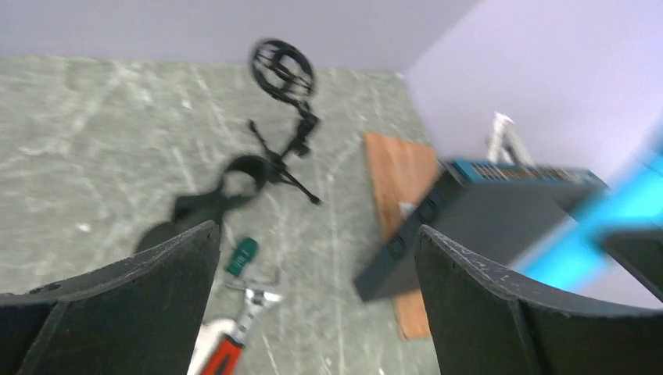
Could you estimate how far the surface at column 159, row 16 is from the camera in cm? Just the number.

51.0

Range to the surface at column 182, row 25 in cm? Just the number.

53.9

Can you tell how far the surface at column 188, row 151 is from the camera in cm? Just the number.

54.7

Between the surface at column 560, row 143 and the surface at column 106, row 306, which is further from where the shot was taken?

surface at column 560, row 143

